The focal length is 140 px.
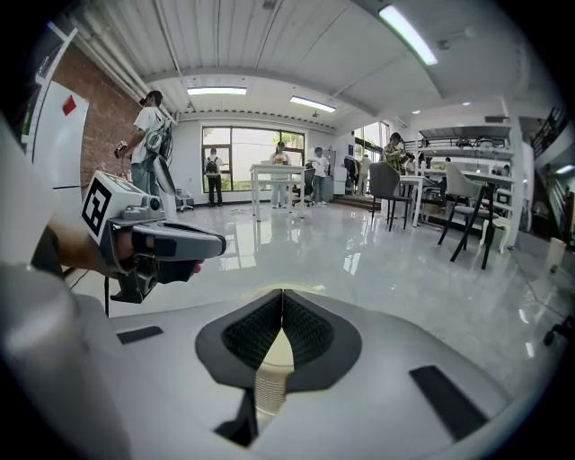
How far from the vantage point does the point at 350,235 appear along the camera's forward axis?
1.330 meters

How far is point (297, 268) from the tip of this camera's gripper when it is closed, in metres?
0.719

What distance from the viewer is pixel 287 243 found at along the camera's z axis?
1.165m

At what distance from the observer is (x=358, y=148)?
515.7 centimetres

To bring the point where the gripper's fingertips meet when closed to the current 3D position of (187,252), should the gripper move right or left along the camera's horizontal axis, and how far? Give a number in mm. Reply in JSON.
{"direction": "left", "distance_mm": 100}

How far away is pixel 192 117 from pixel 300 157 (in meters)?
3.805

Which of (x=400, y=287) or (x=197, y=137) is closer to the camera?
(x=400, y=287)

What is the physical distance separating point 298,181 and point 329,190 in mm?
2972

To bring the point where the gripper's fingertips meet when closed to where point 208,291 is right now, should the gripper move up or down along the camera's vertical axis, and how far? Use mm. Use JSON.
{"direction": "down", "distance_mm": 264}

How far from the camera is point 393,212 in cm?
136.9

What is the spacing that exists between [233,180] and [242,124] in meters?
1.870

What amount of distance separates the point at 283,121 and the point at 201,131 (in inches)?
102.43

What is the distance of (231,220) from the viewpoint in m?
2.000

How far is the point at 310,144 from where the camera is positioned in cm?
447.2

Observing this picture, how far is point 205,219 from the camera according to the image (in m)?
2.072

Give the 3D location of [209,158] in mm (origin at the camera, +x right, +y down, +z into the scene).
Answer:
(-2029, -1785, 3139)

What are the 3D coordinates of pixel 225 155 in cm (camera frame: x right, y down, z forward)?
(-191.1, -222.4, 386.5)

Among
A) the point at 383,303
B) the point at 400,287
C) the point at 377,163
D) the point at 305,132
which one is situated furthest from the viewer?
the point at 305,132

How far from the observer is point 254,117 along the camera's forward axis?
3472 mm

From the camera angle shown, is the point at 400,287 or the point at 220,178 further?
the point at 220,178

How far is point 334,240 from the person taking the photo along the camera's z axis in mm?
1216

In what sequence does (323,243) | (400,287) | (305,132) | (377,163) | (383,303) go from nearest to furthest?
(383,303) → (400,287) → (323,243) → (377,163) → (305,132)

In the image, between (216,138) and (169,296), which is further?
(216,138)

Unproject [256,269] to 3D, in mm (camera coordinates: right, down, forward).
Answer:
(-172, 265, 769)

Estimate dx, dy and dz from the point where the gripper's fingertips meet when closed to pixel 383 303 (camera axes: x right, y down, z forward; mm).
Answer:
(437, 292, 367)

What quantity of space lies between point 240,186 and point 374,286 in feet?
14.675

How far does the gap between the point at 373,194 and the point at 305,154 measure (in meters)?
3.789
